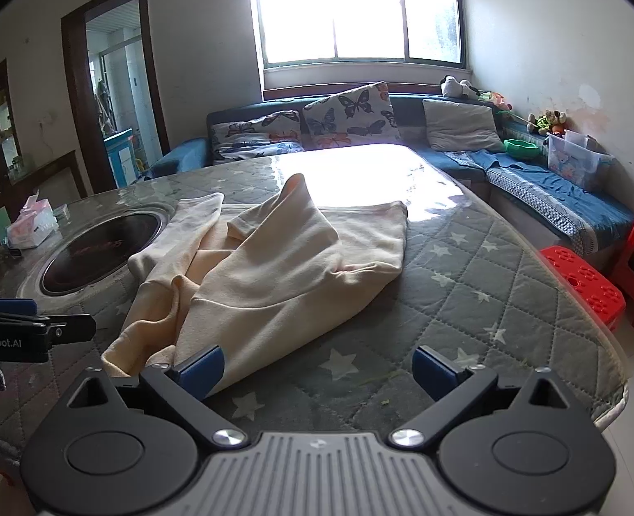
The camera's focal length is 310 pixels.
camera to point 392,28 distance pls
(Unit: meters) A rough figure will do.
About 2.3 m from the camera.
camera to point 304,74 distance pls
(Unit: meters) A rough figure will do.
About 2.4 m from the camera.
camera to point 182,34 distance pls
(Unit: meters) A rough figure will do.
About 1.6 m from the camera.
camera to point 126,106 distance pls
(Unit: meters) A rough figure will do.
About 3.3 m from the camera.
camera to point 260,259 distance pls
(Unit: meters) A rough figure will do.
About 0.3 m from the camera.
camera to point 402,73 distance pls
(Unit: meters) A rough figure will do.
About 2.5 m from the camera.
